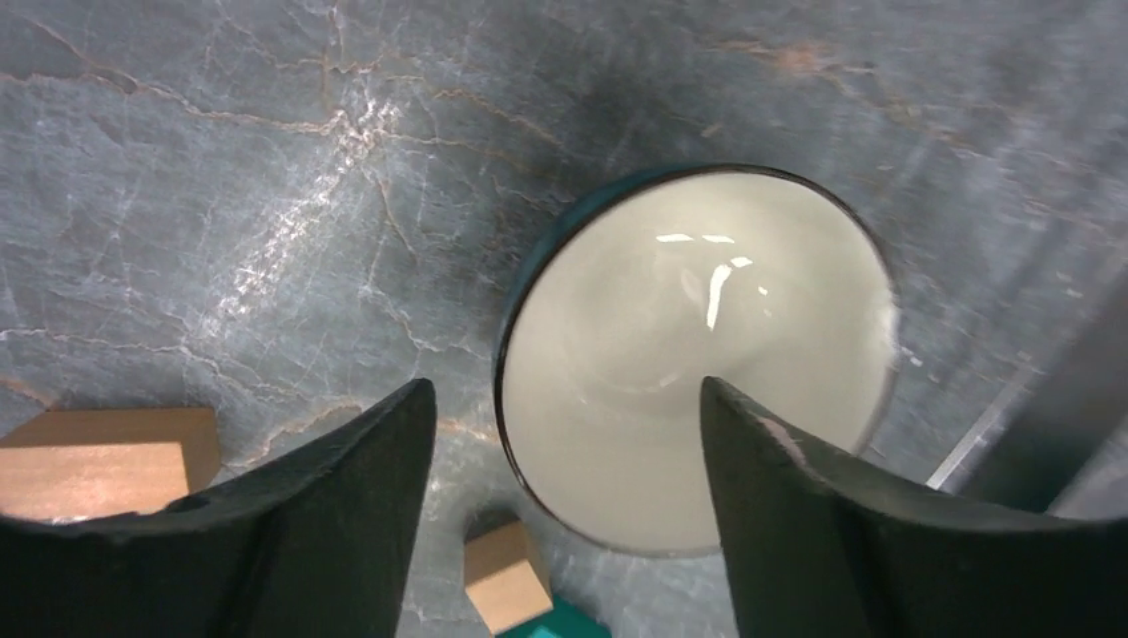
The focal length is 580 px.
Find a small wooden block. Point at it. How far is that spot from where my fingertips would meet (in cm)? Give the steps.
Where the fingertips would meet: at (565, 392), depth ≈ 14.9 cm
Small wooden block: at (507, 574), depth ≈ 20.5 cm
Ahead = object depth − fingertip depth = 20.5 − 14.9 = 5.6 cm
Right of the fingertips ≈ -2.1 cm
Down from the fingertips ≈ 7.2 cm
Straight-line distance = √(ahead² + right² + down²) = √(5.6² + (-2.1)² + 7.2²) = 9.4 cm
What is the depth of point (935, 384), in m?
0.247
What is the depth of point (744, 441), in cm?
11.1
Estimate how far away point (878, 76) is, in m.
0.201
